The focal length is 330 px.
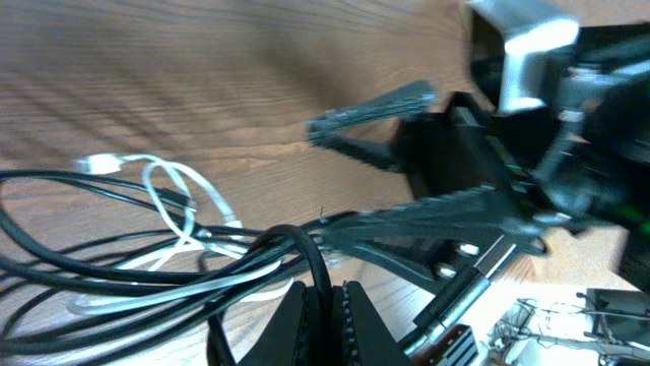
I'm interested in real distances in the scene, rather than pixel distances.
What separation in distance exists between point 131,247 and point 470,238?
32.5 cm

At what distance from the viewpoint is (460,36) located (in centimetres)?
81.8

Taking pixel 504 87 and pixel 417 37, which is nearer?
pixel 504 87

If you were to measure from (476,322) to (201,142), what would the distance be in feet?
2.061

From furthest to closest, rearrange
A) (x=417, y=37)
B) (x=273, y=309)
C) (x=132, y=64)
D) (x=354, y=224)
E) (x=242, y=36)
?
(x=417, y=37) → (x=242, y=36) → (x=273, y=309) → (x=132, y=64) → (x=354, y=224)

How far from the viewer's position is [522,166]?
0.163 metres

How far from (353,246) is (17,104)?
0.340 metres

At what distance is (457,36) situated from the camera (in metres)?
0.810

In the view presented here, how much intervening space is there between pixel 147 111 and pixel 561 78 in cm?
37.2

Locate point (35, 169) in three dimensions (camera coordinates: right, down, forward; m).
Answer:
(-0.265, -0.013, 0.295)

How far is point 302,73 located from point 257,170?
17.2 centimetres

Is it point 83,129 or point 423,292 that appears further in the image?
point 423,292

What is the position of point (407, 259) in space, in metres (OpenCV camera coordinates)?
(0.040, 0.038, 0.165)

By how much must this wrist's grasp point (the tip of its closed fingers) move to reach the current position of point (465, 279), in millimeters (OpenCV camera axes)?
(66, 11, 59)

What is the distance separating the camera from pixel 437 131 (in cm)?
20.5

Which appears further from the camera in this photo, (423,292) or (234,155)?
(423,292)

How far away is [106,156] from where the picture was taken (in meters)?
0.330

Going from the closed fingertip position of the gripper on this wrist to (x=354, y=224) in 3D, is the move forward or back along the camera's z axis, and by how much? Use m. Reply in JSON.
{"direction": "forward", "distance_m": 0.051}

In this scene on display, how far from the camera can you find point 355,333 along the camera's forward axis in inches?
2.54

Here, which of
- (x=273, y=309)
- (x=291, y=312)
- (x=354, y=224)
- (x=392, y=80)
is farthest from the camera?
(x=392, y=80)

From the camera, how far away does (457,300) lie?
0.156m

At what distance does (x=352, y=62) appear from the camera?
0.568 meters

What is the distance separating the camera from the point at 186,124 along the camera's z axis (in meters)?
0.383

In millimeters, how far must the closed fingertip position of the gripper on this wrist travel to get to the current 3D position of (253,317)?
337

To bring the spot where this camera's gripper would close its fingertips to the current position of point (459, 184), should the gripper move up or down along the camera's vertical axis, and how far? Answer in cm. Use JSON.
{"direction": "up", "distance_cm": 3.3}

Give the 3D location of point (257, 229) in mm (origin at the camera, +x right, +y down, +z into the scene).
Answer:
(-88, 58, 416)

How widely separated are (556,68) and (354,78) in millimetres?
456
